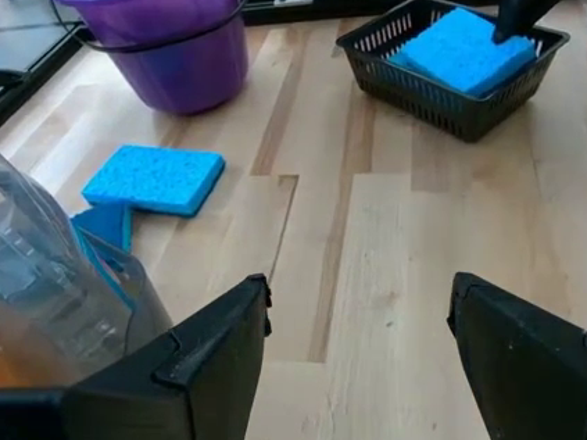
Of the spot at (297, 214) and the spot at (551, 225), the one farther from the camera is the spot at (297, 214).
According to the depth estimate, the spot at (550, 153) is 0.33 meters from the camera.
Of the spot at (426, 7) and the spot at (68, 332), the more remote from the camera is the spot at (426, 7).
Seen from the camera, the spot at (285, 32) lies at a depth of 0.54 meters.
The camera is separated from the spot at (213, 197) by 0.37 meters.
